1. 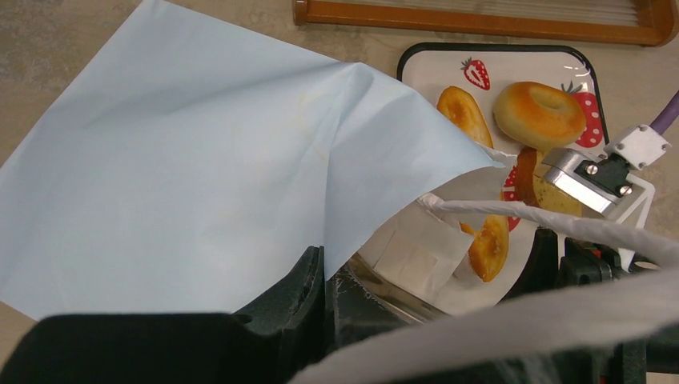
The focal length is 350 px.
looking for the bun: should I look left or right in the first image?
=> right
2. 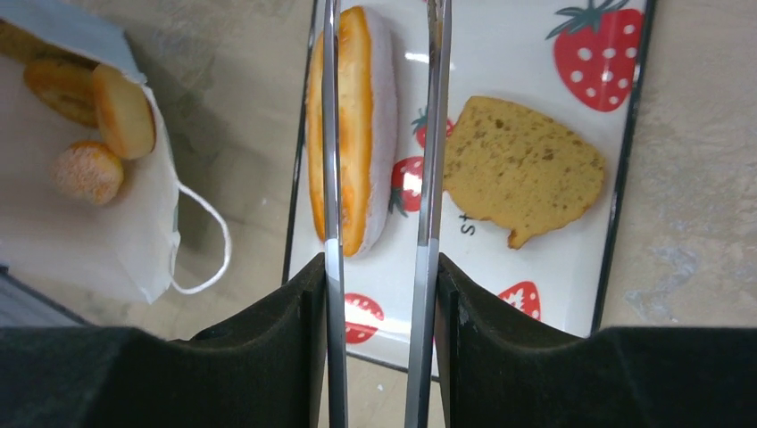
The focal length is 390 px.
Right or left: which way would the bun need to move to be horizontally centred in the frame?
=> right
